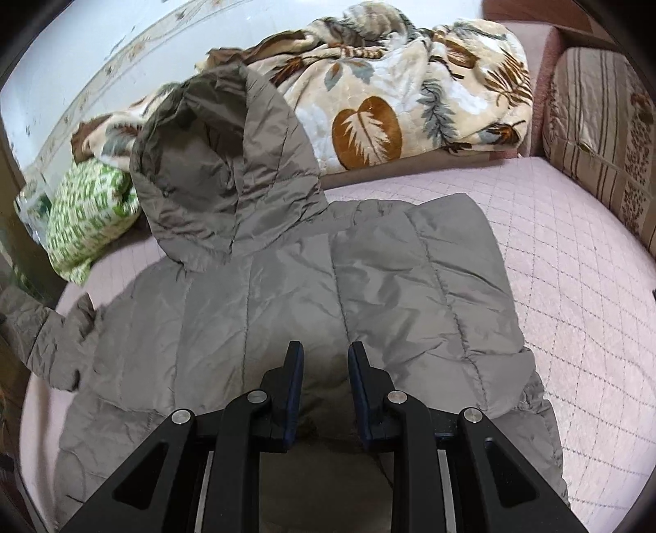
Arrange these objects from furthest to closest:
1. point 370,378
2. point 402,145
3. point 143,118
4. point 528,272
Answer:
1. point 143,118
2. point 402,145
3. point 528,272
4. point 370,378

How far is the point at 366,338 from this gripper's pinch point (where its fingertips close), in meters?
0.034

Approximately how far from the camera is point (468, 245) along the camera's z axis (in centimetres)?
16.6

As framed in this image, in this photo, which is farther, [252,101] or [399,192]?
[399,192]

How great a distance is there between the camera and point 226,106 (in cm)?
25.4

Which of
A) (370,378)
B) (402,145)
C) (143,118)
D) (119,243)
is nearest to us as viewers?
(370,378)

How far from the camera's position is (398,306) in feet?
0.502

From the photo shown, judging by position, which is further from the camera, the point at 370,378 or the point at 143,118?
the point at 143,118

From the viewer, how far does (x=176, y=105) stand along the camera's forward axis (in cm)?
24.5

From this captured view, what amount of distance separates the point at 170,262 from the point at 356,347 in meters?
0.327

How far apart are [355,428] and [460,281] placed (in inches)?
4.53

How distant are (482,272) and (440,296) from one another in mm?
41

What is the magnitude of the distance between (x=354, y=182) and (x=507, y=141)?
0.935 ft

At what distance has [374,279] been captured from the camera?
0.176 meters

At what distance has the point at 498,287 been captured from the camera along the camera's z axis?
0.482 feet

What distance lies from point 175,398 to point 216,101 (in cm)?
33.6

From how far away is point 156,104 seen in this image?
37.5 cm

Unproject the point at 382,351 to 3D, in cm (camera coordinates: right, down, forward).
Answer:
(3.4, 4.0, 14.1)

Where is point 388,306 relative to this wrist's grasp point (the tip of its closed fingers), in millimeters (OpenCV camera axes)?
(39, -22, 26)

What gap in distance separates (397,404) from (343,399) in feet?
0.230

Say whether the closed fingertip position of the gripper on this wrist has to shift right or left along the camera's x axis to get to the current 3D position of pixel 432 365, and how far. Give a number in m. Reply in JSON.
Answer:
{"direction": "right", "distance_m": 0.060}

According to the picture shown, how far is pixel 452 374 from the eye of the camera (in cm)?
12.2

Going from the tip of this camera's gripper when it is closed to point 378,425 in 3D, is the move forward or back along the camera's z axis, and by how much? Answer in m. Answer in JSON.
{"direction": "back", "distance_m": 0.061}

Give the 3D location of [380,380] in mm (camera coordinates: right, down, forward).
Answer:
(21, 37, 89)

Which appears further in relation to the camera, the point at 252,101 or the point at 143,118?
the point at 143,118

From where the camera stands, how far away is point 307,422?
0.135 meters

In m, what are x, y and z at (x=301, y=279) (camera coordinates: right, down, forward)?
(-0.018, -0.002, 0.198)
